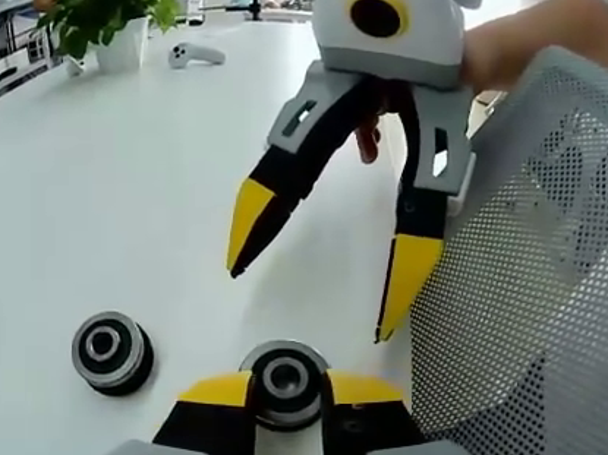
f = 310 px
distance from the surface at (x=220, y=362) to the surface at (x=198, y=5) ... 471.6 cm
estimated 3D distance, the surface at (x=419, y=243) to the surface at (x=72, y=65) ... 96.7 cm
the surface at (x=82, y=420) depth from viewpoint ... 10.4 cm
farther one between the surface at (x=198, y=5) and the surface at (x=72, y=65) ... The surface at (x=198, y=5)
